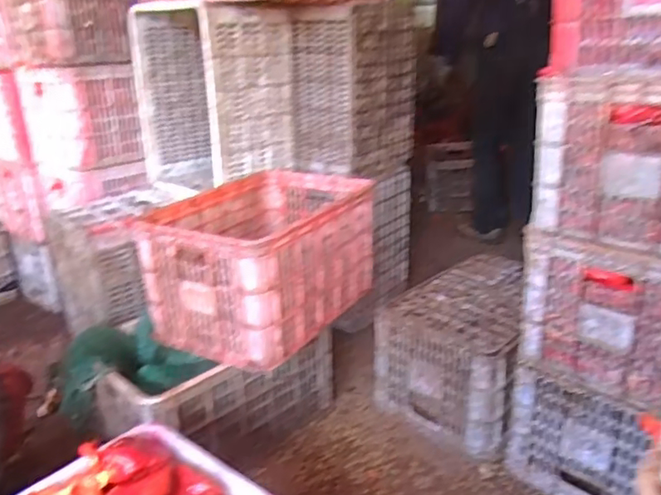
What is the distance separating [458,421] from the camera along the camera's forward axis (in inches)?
53.63

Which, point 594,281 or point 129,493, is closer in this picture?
point 129,493

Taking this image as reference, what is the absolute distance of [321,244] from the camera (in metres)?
1.291

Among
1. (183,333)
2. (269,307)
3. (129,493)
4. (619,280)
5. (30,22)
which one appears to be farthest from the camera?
(30,22)

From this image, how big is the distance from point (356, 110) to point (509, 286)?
0.652 m

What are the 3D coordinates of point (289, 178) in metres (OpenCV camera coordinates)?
(-0.116, -0.196, 1.666)

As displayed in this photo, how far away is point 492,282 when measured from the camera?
1589mm

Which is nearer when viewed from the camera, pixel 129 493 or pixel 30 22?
pixel 129 493

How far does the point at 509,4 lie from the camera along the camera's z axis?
7.553ft

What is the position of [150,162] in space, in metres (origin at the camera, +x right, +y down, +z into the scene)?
(-0.545, -0.258, 1.788)

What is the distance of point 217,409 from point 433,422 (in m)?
0.516

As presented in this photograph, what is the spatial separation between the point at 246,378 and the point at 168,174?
31.08 inches

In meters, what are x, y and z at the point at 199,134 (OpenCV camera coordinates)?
(-0.405, -0.349, 1.826)

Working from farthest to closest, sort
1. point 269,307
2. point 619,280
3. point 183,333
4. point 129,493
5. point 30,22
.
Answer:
1. point 30,22
2. point 183,333
3. point 269,307
4. point 619,280
5. point 129,493

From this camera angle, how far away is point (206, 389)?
1233 millimetres

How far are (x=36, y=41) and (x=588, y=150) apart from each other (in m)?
1.486

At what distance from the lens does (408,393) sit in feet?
4.769

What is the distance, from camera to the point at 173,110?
1792mm

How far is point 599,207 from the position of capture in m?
1.022

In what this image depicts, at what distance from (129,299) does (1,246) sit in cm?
96.8

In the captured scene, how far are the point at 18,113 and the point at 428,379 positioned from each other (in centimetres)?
148.8

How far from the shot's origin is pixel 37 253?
2.134 m
